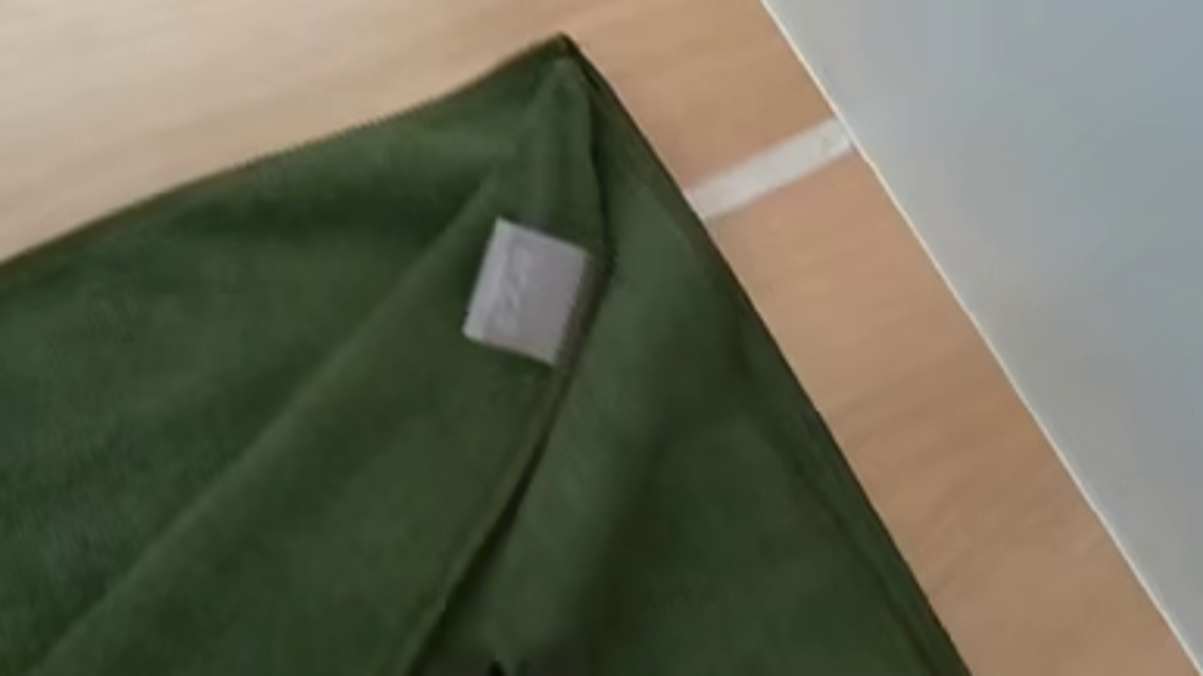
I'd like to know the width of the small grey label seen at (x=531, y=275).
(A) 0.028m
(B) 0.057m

(A)

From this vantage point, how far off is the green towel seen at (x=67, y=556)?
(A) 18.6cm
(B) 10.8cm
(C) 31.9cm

(C)

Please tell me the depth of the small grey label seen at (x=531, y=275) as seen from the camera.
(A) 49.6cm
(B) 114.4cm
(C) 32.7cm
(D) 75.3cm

(C)

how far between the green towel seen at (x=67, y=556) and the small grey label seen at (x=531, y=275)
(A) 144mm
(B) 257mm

(A)

